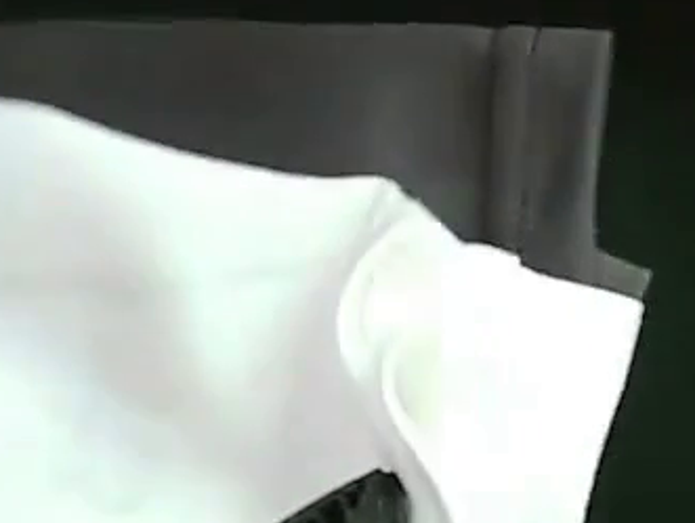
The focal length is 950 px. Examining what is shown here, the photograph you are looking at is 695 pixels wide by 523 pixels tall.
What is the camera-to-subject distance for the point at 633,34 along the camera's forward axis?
0.252 m

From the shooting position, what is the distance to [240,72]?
217 millimetres

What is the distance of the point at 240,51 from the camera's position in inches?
8.58

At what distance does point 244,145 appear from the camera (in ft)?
0.702

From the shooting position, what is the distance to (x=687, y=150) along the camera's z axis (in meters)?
0.251

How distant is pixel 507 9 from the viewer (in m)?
0.247

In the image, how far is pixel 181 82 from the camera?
21.7 centimetres

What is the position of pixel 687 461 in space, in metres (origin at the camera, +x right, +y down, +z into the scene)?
(0.089, 0.052, 0.239)

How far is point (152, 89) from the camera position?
0.710 ft

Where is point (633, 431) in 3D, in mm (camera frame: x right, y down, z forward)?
(73, 44, 238)
